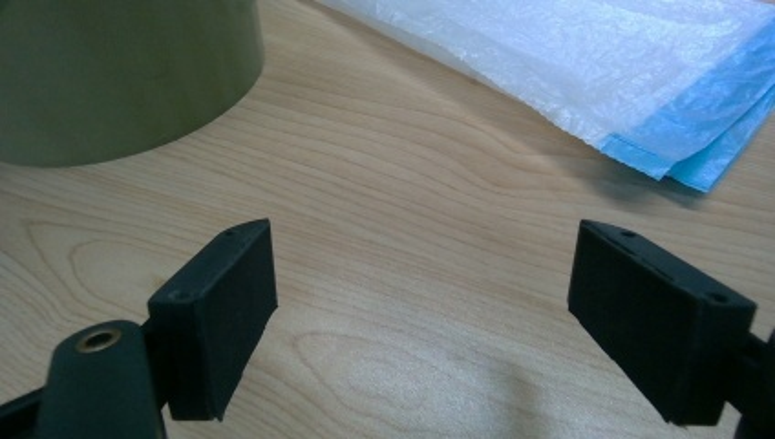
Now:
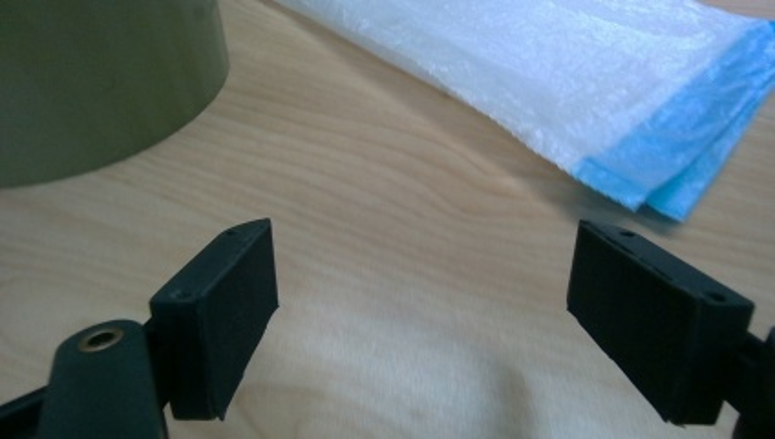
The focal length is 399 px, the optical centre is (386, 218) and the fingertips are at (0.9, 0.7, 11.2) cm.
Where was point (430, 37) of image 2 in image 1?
[460, 27]
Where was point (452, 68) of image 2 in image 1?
[482, 55]
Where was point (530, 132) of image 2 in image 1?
[557, 112]
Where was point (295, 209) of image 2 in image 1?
[336, 182]
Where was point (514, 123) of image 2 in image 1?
[542, 104]
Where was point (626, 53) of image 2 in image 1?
[650, 41]
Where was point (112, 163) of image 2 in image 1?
[165, 143]
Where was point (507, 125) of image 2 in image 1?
[535, 105]
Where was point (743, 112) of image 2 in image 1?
[768, 94]
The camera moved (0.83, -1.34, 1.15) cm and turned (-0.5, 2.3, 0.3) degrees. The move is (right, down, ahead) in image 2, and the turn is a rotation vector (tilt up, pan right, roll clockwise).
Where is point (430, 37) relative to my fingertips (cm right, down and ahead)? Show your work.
In image 1: (460, 27)
Lens distortion: small, but there's too little parallax to triangulate reliably
Depth ≈ 23.2 cm
Right of the camera = (x - centre x) * depth / focal length = (430 - 386) * 23.2 / 399 = 2.6 cm
Down from the camera = (y - centre y) * depth / focal length = (37 - 218) * 23.2 / 399 = -10.5 cm
From the fingertips = (right, down, depth) - fingertips = (2.6, -10.5, 23.2) - (0.9, 0.7, 11.2) = (1.7, -11.2, 12.0) cm
Would the fingertips close on that exact spot? no
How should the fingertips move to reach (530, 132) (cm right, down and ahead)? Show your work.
In image 1: (557, 112)
Lens distortion: small
Corrected for the turn = (557, 112) rotated by (0.5, -2.3, -0.3) degrees = (538, 109)
Shift in y = 109 - 132 = -23 px
Pixels from centre = 109 - 218 = -109 px
Depth = (focal length * move down - pixels from centre * move ahead) / shift = (399 * (-1.34) - (-109) * 1.15) / (-23) = (-534.66 - (-125.35)) / (-23) = -409.31 / (-23) = 17.8 cm
Right of the camera = (x - centre x) * depth / focal length = (530 - 386) * 17.8 / 399 = 6.4 cm
Down from the camera = (y - centre y) * depth / focal length = (132 - 218) * 17.8 / 399 = -3.8 cm
From the fingertips = (right, down, depth) - fingertips = (6.4, -3.8, 17.8) - (0.9, 0.7, 11.2) = (5.5, -4.5, 6.6) cm
Would the fingertips close on that exact spot? no
